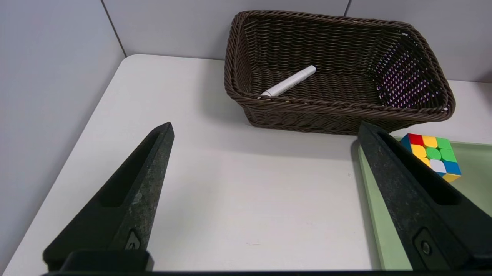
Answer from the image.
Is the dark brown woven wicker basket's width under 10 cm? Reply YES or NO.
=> NO.
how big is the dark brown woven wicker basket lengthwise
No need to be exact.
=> 30 cm.
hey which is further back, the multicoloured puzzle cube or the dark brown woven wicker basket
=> The dark brown woven wicker basket.
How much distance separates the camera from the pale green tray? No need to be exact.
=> 35 cm.
